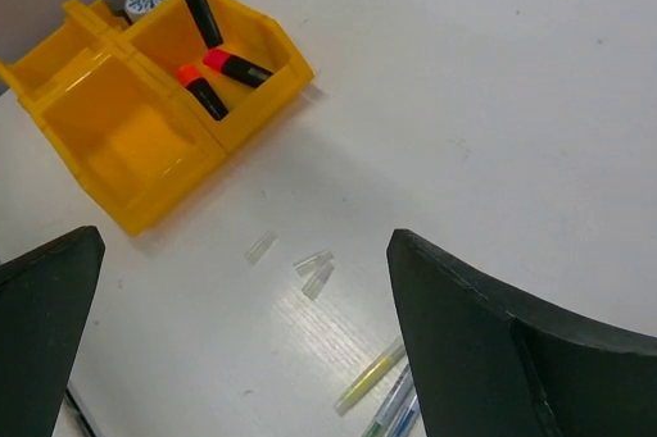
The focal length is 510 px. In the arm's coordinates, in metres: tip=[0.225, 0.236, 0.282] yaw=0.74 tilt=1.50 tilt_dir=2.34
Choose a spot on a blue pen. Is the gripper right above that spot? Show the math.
Blue pen: pixel (397, 436)
Spot straight below the gripper: (369, 412)
Gap right in the image ≈ 0.017 m
Gap up in the image ≈ -0.016 m
Image right, in the arm's axes = (cos(yaw), sin(yaw)) = (cos(0.74), sin(0.74)) = (0.738, 0.674)
Image up, in the arm's axes = (-sin(yaw), cos(yaw)) = (-0.674, 0.738)
Move = gap right · image right + gap up · image up = 0.017 · (0.738, 0.674) + (-0.016) · (-0.674, 0.738) = (0.023, 0.000) m
Goal = tip + move = (0.225, 0.236) + (0.023, 0.000) = (0.248, 0.236) m
Distance to move = √(0.023² + 0.000²) = 0.023 m
Lined up (within 0.02 m)? 0.023 ≥ 0.02, so no
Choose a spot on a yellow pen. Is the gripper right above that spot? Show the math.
Yellow pen: pixel (383, 364)
Spot straight below the gripper: (369, 412)
Gap right in the image ≈ 0.013 m
Gap up in the image ≈ 0.032 m
Image right, in the arm's axes = (cos(yaw), sin(yaw)) = (cos(0.74), sin(0.74)) = (0.738, 0.674)
Image up, in the arm's axes = (-sin(yaw), cos(yaw)) = (-0.674, 0.738)
Move = gap right · image right + gap up · image up = 0.013 · (0.738, 0.674) + 0.032 · (-0.674, 0.738) = (-0.012, 0.032) m
Goal = tip + move = (0.225, 0.236) + (-0.012, 0.032) = (0.213, 0.268) m
Distance to move = √((-0.012)² + 0.032²) = 0.034 m
Lined up (within 0.02 m)? 0.034 ≥ 0.02, so no
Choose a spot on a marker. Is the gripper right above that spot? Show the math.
Marker: pixel (234, 67)
Spot straight below the gripper: (369, 412)
Gap right in the image ≈ -0.105 m
Gap up in the image ≈ 0.354 m
Image right, in the arm's axes = (cos(yaw), sin(yaw)) = (cos(0.74), sin(0.74)) = (0.738, 0.674)
Image up, in the arm's axes = (-sin(yaw), cos(yaw)) = (-0.674, 0.738)
Move = gap right · image right + gap up · image up = -0.105 · (0.738, 0.674) + 0.354 · (-0.674, 0.738) = (-0.316, 0.190) m
Goal = tip + move = (0.225, 0.236) + (-0.316, 0.190) = (-0.091, 0.426) m
Distance to move = √((-0.316)² + 0.190²) = 0.369 m
Lined up (within 0.02 m)? 0.369 ≥ 0.02, so no
